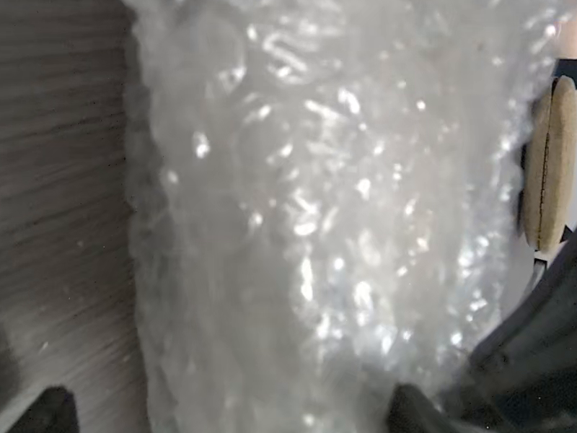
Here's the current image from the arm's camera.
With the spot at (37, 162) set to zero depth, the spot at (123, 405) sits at 3.4 cm.
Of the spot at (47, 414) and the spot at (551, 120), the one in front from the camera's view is the spot at (47, 414).
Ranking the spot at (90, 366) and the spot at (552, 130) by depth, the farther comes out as the spot at (552, 130).
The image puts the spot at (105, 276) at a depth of 10.9 cm.
